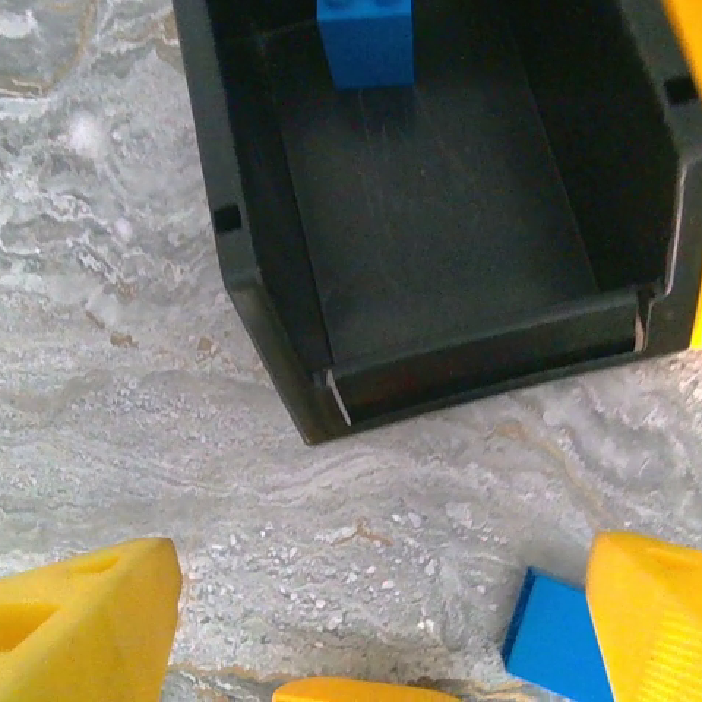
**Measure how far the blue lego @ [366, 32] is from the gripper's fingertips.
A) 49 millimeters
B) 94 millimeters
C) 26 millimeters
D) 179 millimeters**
D

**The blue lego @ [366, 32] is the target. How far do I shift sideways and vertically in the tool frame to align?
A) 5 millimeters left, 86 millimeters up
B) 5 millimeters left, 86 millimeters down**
A

